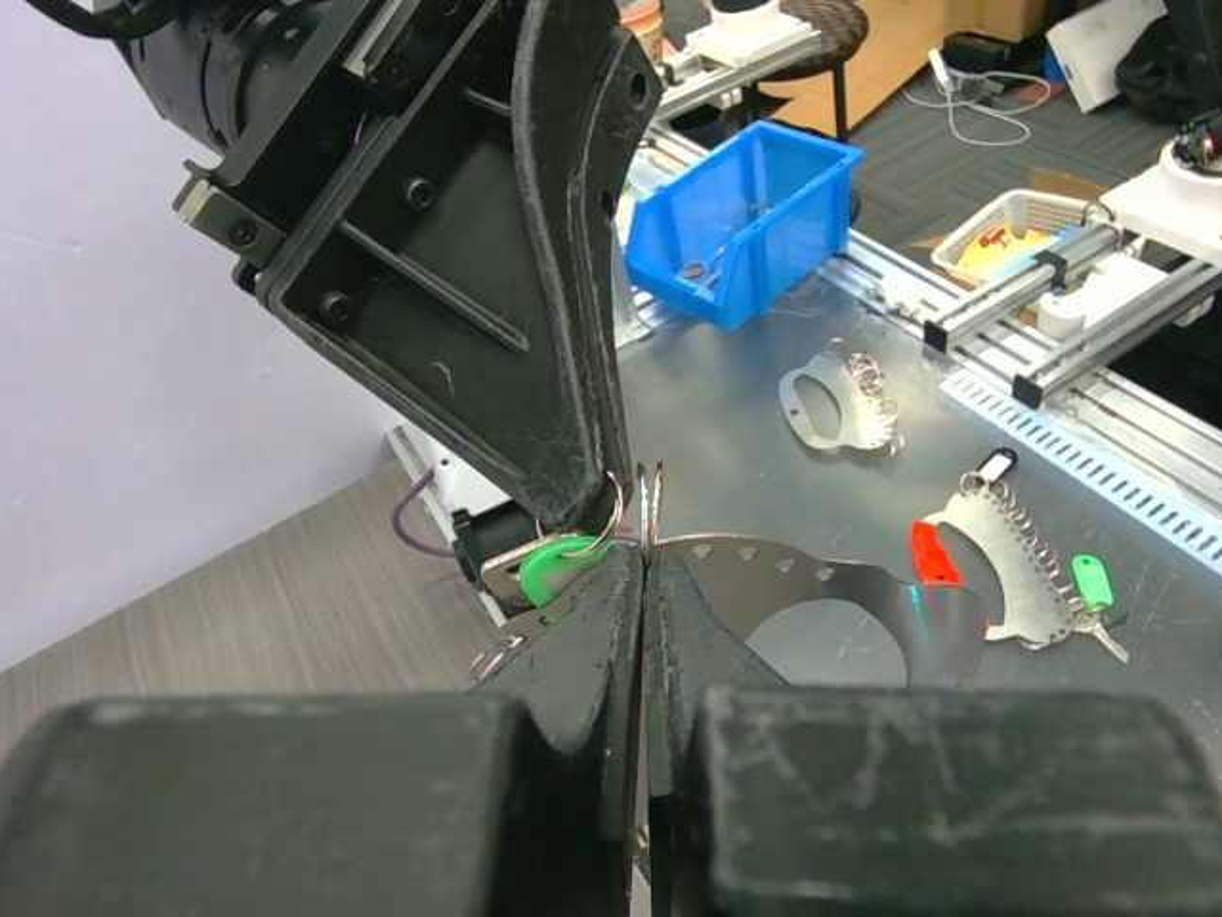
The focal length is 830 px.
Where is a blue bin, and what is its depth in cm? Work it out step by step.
Position in the image: (728, 258)
Edge pixels: (650, 292), (856, 149)
Apparent span = √((856 - 650)² + (292 - 149)²) = 251 px
Real span ≈ 26.9 cm
Distance = focal length · real span / apparent span = 830 · 26.9 / 251 = 89.0 cm
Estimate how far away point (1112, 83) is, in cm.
262.9
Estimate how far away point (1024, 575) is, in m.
0.628
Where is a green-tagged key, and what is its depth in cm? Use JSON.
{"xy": [548, 568], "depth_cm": 15.2}
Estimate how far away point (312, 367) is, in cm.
79.5
